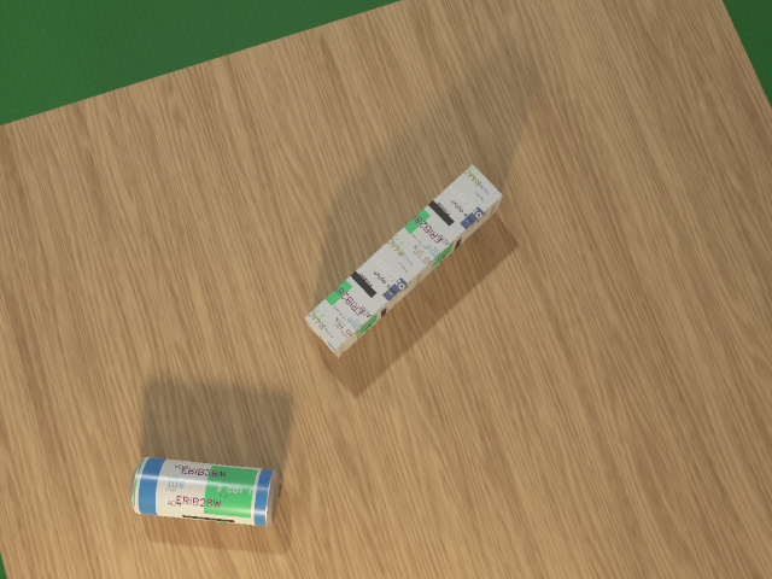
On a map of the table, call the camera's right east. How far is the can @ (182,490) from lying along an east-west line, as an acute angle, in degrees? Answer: 6
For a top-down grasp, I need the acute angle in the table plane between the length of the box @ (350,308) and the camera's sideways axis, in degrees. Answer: 43
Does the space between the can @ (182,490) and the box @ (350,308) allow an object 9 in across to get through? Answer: No
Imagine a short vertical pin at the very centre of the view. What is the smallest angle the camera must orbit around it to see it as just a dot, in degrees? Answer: 11
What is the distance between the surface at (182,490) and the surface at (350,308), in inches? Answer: 9
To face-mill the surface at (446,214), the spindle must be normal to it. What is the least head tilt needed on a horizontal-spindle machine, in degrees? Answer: 90
